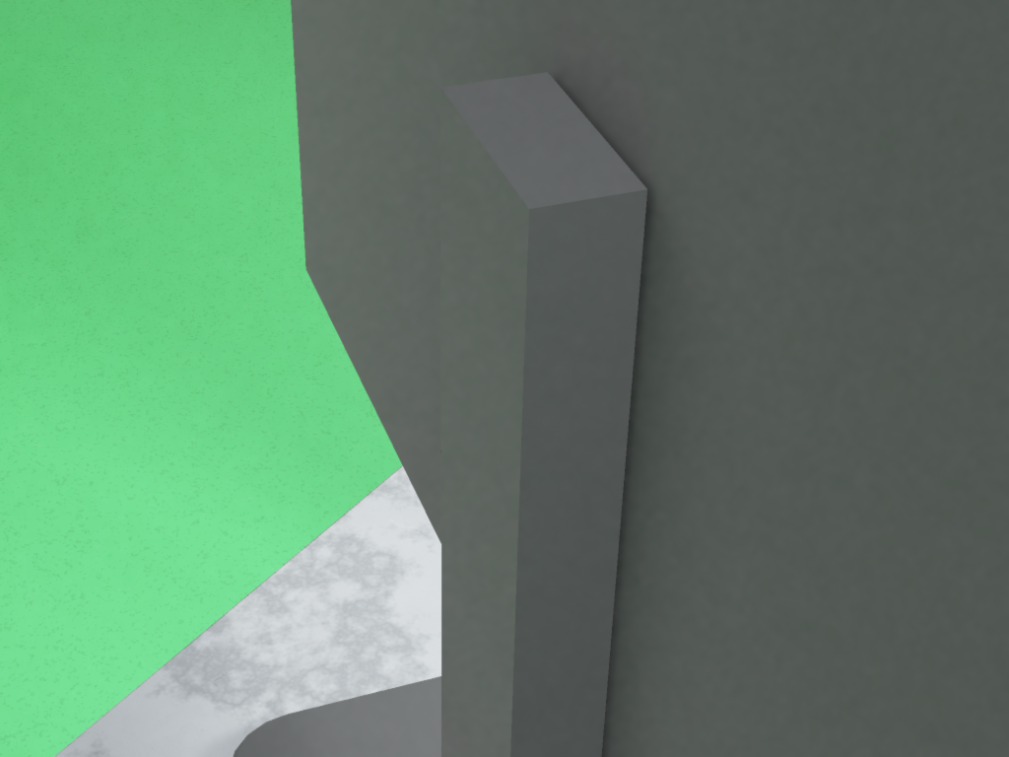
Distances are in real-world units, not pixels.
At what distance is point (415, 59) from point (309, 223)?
0.197 meters

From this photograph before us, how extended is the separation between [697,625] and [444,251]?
104mm

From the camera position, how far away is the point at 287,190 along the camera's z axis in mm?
2166

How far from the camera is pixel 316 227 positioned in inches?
25.92

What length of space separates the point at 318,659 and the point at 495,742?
0.640ft

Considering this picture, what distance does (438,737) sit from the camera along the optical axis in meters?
0.573

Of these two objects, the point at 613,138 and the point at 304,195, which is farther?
the point at 304,195

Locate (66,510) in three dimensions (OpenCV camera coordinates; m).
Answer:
(-0.428, 0.129, 1.653)

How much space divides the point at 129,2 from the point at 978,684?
254.2 centimetres

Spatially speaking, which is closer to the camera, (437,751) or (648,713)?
(648,713)

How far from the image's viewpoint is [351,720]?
57.9 cm

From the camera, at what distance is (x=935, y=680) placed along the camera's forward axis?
265 millimetres

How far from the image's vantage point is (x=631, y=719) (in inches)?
16.10

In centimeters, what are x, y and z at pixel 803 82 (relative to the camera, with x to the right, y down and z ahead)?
(4.8, -4.7, 27.0)

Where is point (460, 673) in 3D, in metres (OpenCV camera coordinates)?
(-0.012, 0.079, 0.453)

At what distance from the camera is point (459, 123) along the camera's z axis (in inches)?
14.20

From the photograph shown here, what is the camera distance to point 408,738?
57.2cm

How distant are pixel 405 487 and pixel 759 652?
378 mm

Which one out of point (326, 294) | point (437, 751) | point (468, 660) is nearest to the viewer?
point (468, 660)

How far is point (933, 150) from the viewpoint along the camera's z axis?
238 millimetres

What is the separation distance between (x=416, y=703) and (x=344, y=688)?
3.2cm

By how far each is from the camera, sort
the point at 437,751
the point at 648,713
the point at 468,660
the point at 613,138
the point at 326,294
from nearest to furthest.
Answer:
1. the point at 613,138
2. the point at 648,713
3. the point at 468,660
4. the point at 437,751
5. the point at 326,294

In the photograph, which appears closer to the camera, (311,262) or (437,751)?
(437,751)
